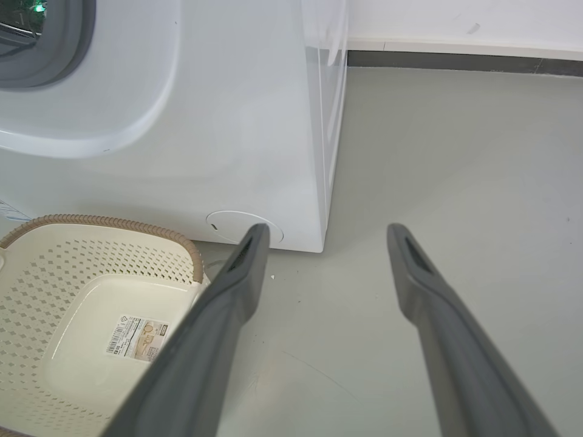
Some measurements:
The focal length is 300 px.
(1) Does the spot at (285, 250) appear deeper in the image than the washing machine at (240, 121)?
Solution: yes
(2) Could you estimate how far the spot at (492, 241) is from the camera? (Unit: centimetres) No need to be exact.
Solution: around 48 centimetres
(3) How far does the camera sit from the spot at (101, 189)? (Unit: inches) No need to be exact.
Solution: around 17 inches
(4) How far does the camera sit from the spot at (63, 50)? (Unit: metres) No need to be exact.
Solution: around 0.26 metres
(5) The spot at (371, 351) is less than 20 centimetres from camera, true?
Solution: no
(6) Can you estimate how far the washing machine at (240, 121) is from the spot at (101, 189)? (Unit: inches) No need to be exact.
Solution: around 10 inches
